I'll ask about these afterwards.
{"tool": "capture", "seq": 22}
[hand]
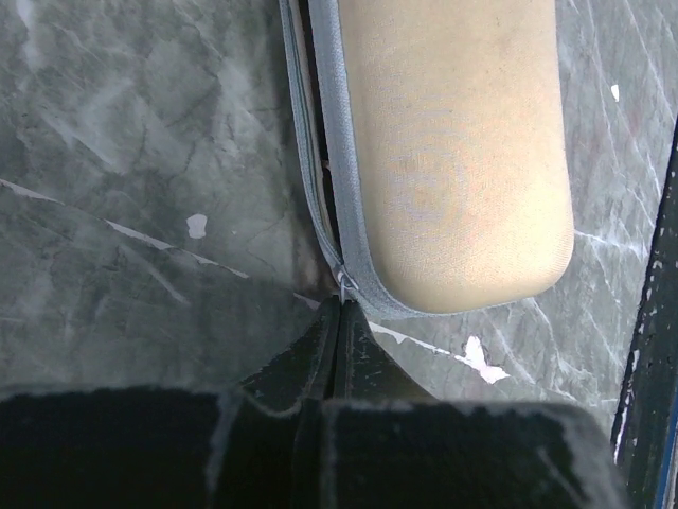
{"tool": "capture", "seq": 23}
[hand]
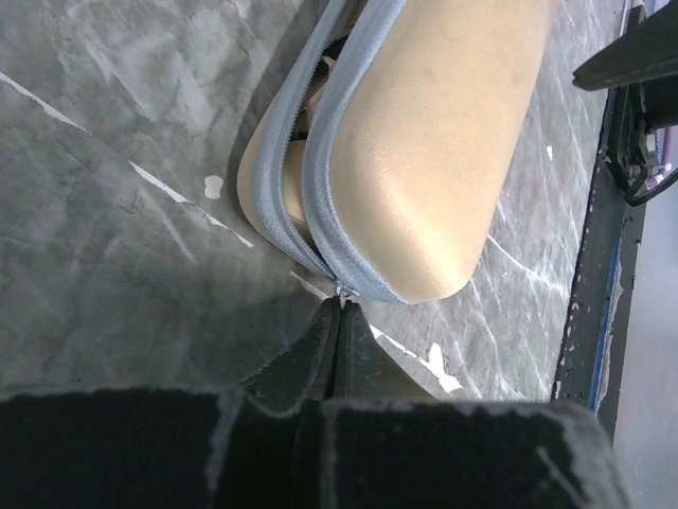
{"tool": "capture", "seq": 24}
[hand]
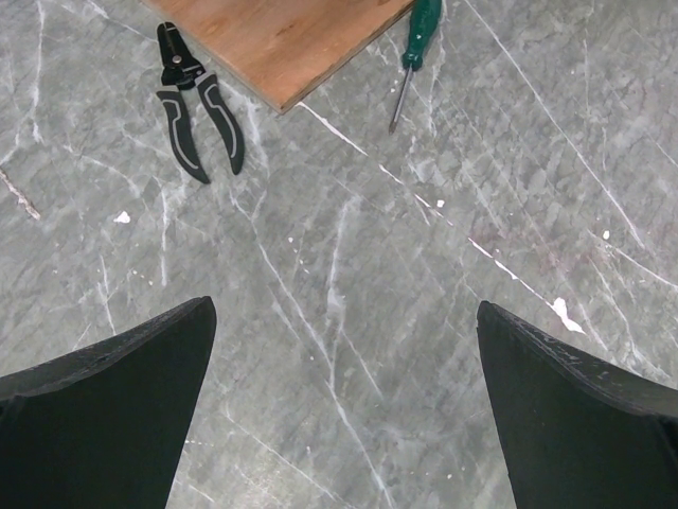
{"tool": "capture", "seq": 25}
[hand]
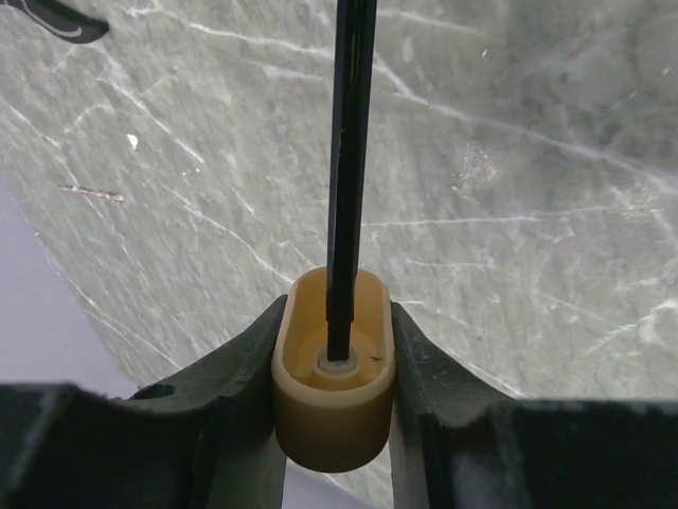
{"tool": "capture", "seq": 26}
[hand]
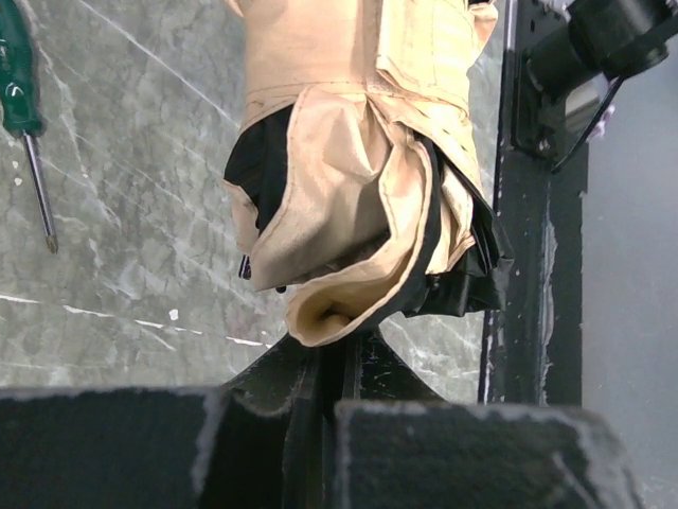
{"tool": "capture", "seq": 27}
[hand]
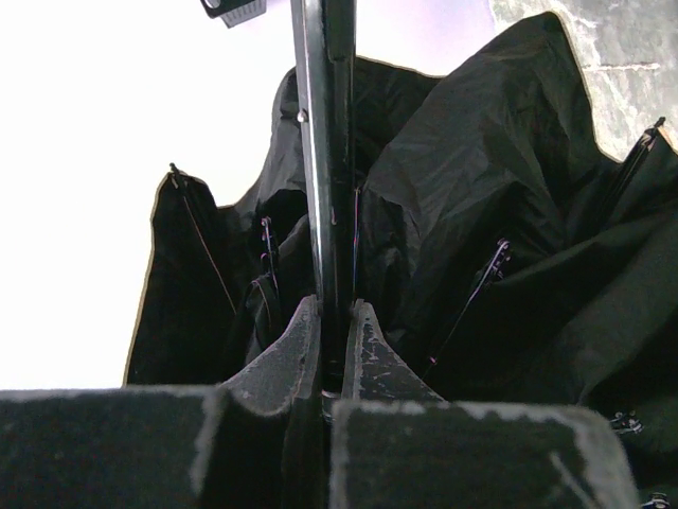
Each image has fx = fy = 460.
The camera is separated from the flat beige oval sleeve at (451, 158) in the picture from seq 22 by 0.12 m.
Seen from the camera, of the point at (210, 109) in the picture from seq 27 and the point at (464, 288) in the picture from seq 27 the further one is the point at (210, 109) in the picture from seq 27.
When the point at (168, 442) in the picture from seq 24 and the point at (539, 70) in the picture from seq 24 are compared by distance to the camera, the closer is the point at (168, 442) in the picture from seq 24.
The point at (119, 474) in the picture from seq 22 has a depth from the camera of 0.03 m.
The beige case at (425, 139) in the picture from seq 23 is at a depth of 0.12 m.
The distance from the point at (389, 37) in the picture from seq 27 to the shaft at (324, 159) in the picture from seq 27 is 0.51 m.
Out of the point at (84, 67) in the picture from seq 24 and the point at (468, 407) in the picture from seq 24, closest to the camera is the point at (468, 407) in the picture from seq 24.
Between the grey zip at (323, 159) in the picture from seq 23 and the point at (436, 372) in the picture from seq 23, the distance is 0.13 m.
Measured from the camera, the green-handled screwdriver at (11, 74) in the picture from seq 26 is 0.28 m away.
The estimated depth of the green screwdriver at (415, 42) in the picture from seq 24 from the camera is 0.42 m.
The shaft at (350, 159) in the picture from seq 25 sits 0.10 m from the camera.
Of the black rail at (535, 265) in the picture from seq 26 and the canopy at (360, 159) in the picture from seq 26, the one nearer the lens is the canopy.
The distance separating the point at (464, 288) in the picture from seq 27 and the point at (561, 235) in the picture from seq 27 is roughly 0.06 m.
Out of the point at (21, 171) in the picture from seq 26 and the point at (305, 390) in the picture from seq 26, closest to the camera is the point at (305, 390) in the picture from seq 26.
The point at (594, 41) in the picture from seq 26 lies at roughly 0.39 m from the camera.
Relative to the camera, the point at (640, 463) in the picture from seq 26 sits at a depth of 0.45 m.
